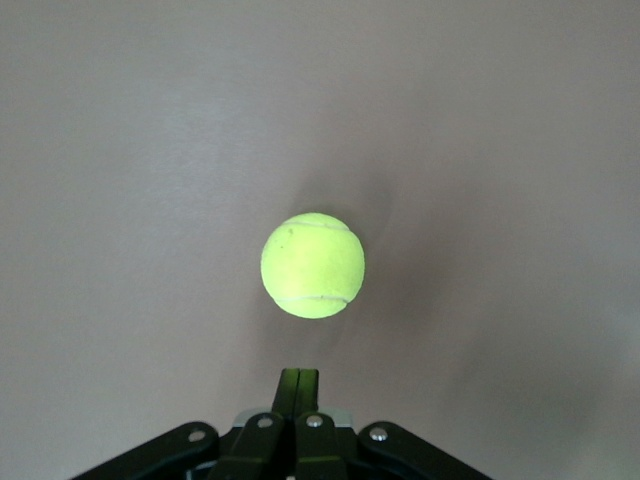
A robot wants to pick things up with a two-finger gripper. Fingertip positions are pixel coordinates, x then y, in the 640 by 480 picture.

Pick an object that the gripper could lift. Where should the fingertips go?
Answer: [[249, 287], [373, 237]]

